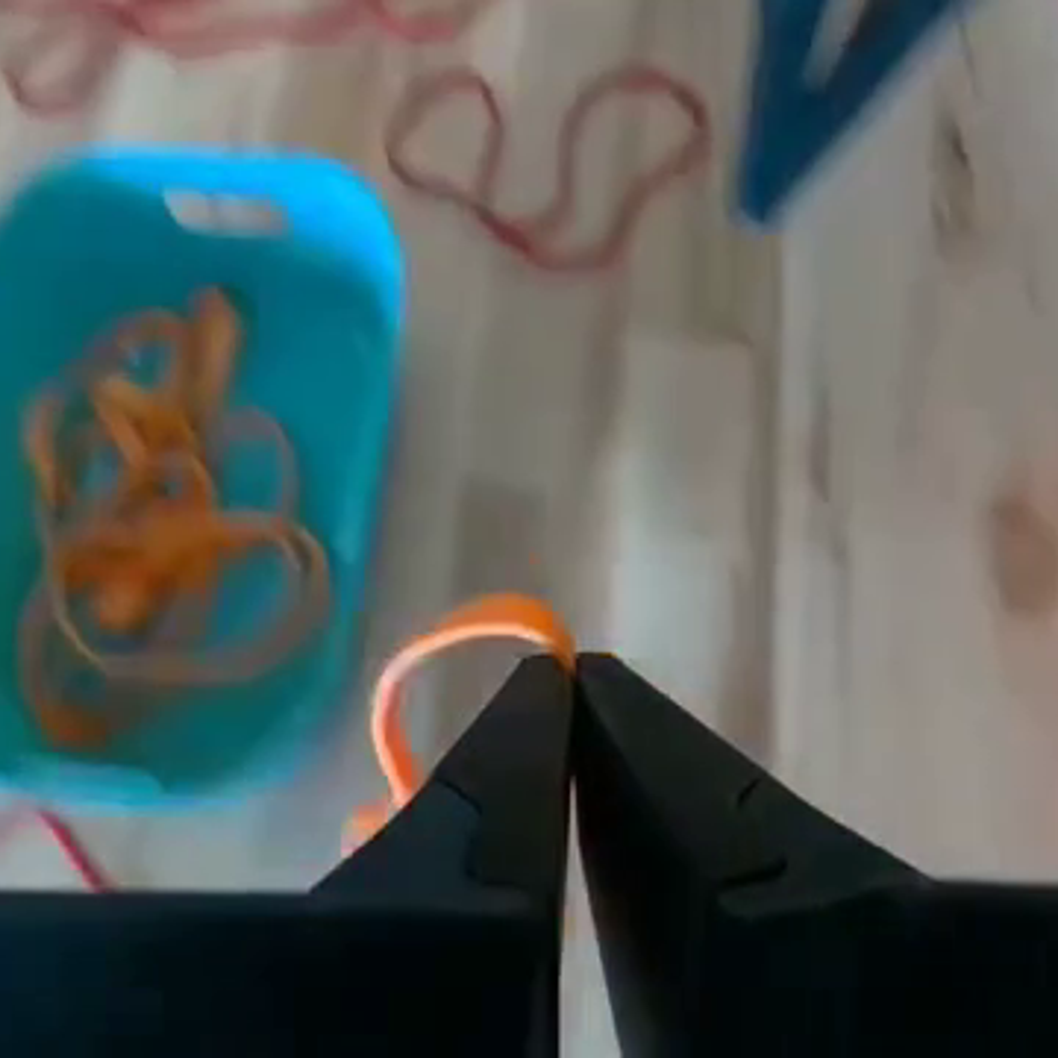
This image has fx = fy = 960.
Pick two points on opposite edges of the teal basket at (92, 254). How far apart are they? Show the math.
Real size ~ 15.5 cm
Edge pixels: (79, 800), (182, 153)
Size in pixels = sqrt((182 - 79)**2 + (800 - 153)**2) = 655 px
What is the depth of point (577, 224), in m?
0.292
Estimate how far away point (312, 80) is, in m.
0.316
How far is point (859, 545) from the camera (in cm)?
25.5
